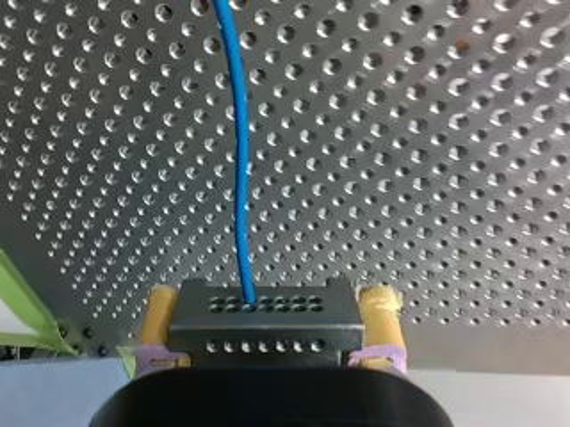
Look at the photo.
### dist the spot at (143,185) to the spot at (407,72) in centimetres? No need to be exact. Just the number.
19

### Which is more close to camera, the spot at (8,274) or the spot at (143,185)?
spot at (143,185)

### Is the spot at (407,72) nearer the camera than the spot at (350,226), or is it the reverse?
spot at (407,72)

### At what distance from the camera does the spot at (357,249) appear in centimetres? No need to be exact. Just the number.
36

